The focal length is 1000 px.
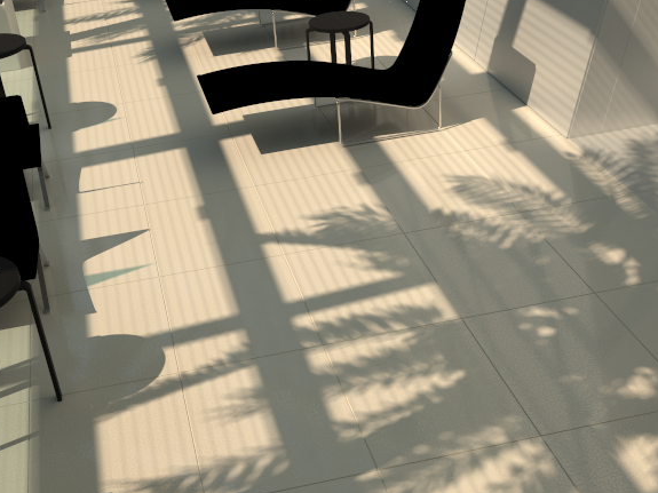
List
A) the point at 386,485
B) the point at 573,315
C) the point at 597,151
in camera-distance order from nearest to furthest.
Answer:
the point at 386,485
the point at 573,315
the point at 597,151

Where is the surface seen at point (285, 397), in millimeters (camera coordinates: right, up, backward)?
(-229, -794, -5197)

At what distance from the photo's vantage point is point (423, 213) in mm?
6978

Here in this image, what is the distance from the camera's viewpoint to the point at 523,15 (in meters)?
8.74

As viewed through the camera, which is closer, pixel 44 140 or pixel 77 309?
pixel 77 309

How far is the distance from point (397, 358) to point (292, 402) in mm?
665

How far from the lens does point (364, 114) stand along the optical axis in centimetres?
869

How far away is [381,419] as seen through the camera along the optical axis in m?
4.98

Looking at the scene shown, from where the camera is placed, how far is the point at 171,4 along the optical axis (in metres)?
10.6

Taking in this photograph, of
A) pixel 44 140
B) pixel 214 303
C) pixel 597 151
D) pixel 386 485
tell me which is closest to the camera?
pixel 386 485

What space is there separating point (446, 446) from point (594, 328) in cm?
132

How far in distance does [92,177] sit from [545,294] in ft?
12.5

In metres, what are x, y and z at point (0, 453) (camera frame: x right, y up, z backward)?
(-1.67, -1.04, -4.94)

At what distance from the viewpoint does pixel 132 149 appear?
8.40 meters

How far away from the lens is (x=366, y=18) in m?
9.33

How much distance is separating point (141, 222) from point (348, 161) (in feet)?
5.57

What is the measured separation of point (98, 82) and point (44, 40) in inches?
71.4

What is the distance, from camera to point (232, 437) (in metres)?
4.92

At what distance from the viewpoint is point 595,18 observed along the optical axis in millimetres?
7611

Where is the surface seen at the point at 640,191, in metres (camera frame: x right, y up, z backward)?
(2.14, 0.36, -7.03)

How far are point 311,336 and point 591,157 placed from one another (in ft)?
9.90
